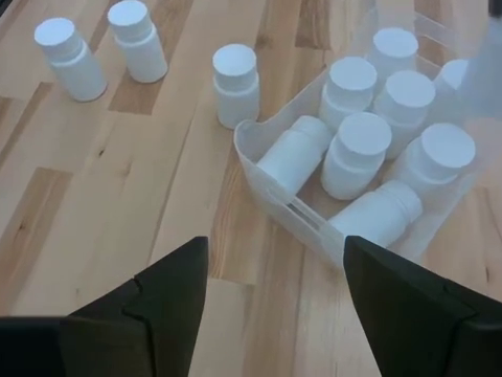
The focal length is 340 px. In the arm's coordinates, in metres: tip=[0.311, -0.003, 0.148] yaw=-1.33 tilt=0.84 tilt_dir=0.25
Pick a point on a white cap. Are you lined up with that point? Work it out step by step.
White cap: at (235, 59)
Where the gripper would land, going straight down: (262, 315)
Error right in the picture ≈ -0.020 m
Error up in the picture ≈ 0.186 m
Picture right, in the arm's axes = (cos(yaw), sin(yaw)) = (cos(-1.33), sin(-1.33)) = (0.238, -0.971)
Picture up, in the arm's axes = (-sin(yaw), cos(yaw)) = (0.971, 0.238)
Move = error right × picture right + error up × picture up = -0.020 × (0.238, -0.971) + 0.186 × (0.971, 0.238) = (0.176, 0.064) m
Goal = tip + move = (0.311, -0.003) + (0.176, 0.064) = (0.487, 0.061) m
Length of the move = √(0.176² + 0.064²) = 0.187 m
Lined up (within 0.02 m)? 0.187 ≥ 0.02, so no
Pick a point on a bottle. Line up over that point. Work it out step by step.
Bottle: at (70, 58)
Where the gripper would land, going straight down: (262, 315)
Error right in the picture ≈ -0.171 m
Error up in the picture ≈ 0.213 m
Picture right, in the arm's axes = (cos(yaw), sin(yaw)) = (cos(-1.33), sin(-1.33)) = (0.238, -0.971)
Picture up, in the arm's axes = (-sin(yaw), cos(yaw)) = (0.971, 0.238)
Move = error right × picture right + error up × picture up = -0.171 × (0.238, -0.971) + 0.213 × (0.971, 0.238) = (0.166, 0.217) m
Goal = tip + move = (0.311, -0.003) + (0.166, 0.217) = (0.477, 0.214) m
Length of the move = √(0.166² + 0.217²) = 0.273 m
Lined up before moving (within 0.02 m)? 0.273 ≥ 0.02, so no
